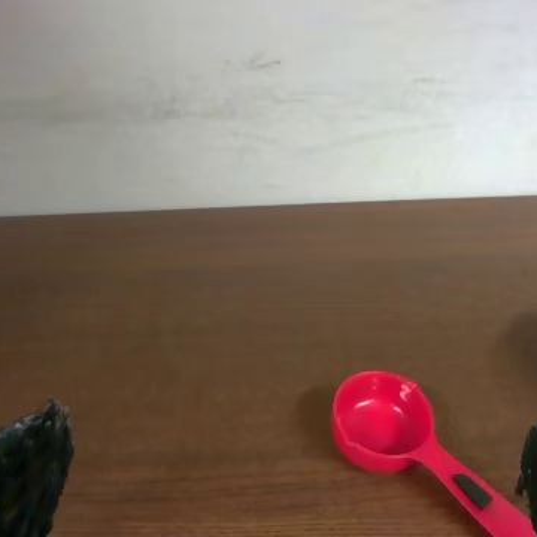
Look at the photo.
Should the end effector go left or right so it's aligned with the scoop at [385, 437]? right
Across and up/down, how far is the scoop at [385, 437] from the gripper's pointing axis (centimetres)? right: 5.0, down: 15.3
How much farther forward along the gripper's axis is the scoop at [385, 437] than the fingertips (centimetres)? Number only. 15.2
